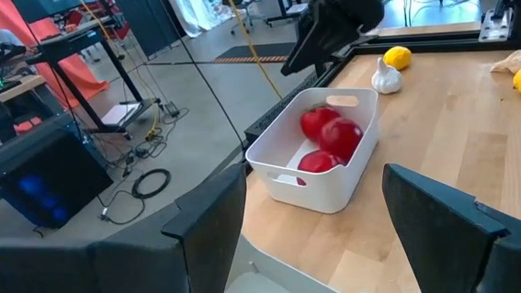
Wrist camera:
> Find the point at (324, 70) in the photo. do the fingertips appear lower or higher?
lower
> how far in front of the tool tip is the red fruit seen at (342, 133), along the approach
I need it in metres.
0.300 m
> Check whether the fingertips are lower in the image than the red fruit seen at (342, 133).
yes
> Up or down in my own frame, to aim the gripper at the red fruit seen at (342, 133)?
down
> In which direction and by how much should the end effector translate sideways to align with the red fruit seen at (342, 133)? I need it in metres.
right 0.065 m
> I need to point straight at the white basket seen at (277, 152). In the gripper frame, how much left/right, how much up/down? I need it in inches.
left 1.1 in; down 5.4 in
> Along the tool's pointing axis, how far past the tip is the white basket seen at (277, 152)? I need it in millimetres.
333 mm
